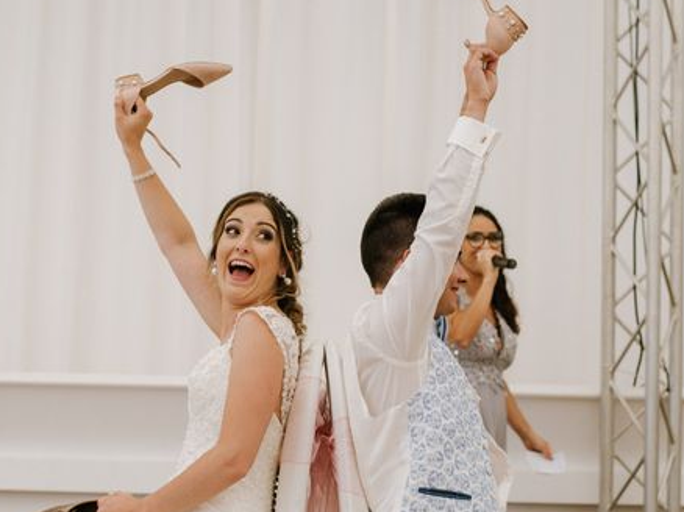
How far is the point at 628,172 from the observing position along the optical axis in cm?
536

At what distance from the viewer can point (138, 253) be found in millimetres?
5357

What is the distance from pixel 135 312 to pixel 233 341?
3376mm

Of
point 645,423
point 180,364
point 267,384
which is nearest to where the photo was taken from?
point 267,384

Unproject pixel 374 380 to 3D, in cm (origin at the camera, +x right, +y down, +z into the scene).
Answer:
(7, 26, 203)

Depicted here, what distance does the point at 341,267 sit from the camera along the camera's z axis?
5224 mm

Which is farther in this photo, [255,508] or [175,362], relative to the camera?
[175,362]

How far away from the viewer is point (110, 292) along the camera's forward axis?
535 cm

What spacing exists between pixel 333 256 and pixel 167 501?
3314mm

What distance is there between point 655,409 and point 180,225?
6.29 ft

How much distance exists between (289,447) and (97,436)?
72.5 inches

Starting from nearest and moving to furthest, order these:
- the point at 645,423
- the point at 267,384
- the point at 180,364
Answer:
1. the point at 267,384
2. the point at 645,423
3. the point at 180,364

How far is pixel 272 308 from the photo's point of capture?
220 centimetres

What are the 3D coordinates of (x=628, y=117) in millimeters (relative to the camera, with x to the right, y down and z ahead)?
(1527, -735, 5356)

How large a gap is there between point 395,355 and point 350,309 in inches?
124

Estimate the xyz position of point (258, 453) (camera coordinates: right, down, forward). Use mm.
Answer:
(-178, 420, 2076)

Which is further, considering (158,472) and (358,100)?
(358,100)

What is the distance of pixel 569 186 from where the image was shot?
537 cm

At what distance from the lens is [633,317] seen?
205 inches

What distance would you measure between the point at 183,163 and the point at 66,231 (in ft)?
2.45

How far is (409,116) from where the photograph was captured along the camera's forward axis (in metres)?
5.33

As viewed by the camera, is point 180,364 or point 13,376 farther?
point 180,364

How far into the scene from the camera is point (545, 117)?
5.41 metres
